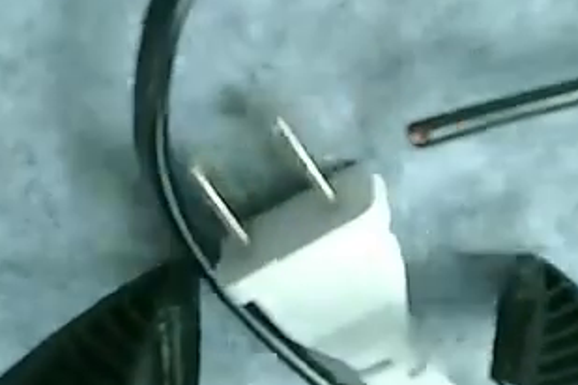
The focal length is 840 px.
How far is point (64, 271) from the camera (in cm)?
12.7
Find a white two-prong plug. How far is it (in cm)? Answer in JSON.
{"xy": [315, 262], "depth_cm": 11.9}
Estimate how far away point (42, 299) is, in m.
0.13
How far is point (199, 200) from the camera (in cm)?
12.2
